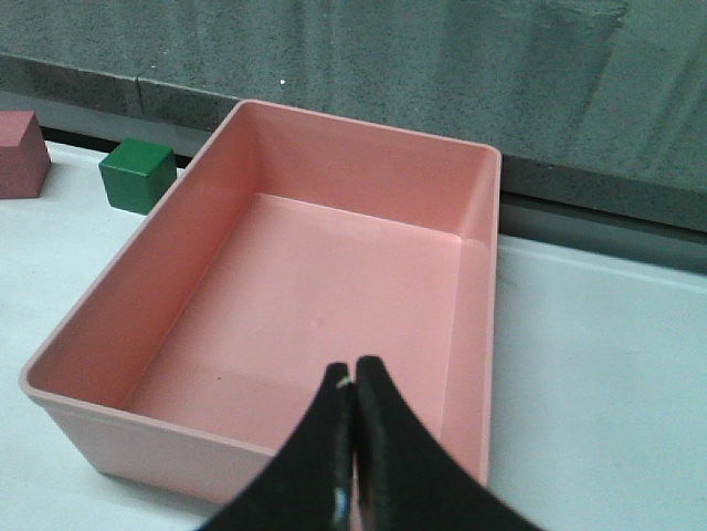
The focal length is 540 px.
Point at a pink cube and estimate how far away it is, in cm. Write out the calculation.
Position in the image: (25, 163)
Edges: (25, 111), (25, 197)
Size in pixels = 197 − 111 = 86 px
Real size ≈ 8.2 cm
Distance from the camera = focal length × real size ÷ size in pixels = 540 × 8.2 ÷ 86 = 51.5 cm
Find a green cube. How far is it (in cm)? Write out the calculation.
Position in the image: (138, 170)
Edges: (129, 211), (144, 141)
Size in pixels = √((144 − 129)² + (211 − 141)²) = 72 px
Real size ≈ 6.8 cm
Distance from the camera = focal length × real size ÷ size in pixels = 540 × 6.8 ÷ 72 = 51.0 cm
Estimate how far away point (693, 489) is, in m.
0.38
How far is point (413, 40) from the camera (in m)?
0.67
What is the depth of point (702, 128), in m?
0.56
